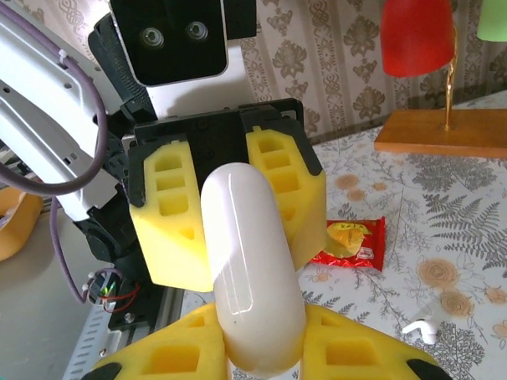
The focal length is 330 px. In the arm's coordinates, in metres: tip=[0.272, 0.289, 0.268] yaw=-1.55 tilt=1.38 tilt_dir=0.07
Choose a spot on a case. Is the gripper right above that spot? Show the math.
Case: pixel (249, 268)
Going straight down, the gripper lands at: (263, 325)
Error right in the picture ~ 0.003 m
Error up in the picture ~ 0.000 m
Picture right, in the arm's axes = (cos(yaw), sin(yaw)) = (cos(-1.55), sin(-1.55)) = (0.021, -1.000)
Picture up, in the arm's axes = (-sin(yaw), cos(yaw)) = (1.000, 0.021)
Move = error right * picture right + error up * picture up = 0.003 * (0.021, -1.000) + 0.000 * (1.000, 0.021) = (0.000, -0.003) m
Target = tip + move = (0.272, 0.289) + (0.000, -0.003) = (0.272, 0.286) m
Distance to move = sqrt(0.000**2 + (-0.003)**2) = 0.003 m
Lined up (within 0.02 m)? 0.003 < 0.02, so yes
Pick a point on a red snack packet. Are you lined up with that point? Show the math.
Red snack packet: pixel (348, 243)
Going straight down, the gripper lands at: (263, 325)
Error right in the picture ~ 0.055 m
Error up in the picture ~ 0.252 m
Picture right, in the arm's axes = (cos(yaw), sin(yaw)) = (cos(-1.55), sin(-1.55)) = (0.021, -1.000)
Picture up, in the arm's axes = (-sin(yaw), cos(yaw)) = (1.000, 0.021)
Move = error right * picture right + error up * picture up = 0.055 * (0.021, -1.000) + 0.252 * (1.000, 0.021) = (0.253, -0.050) m
Target = tip + move = (0.272, 0.289) + (0.253, -0.050) = (0.525, 0.239) m
Distance to move = sqrt(0.253**2 + (-0.050)**2) = 0.258 m
Lined up (within 0.02 m)? 0.258 >= 0.02, so no
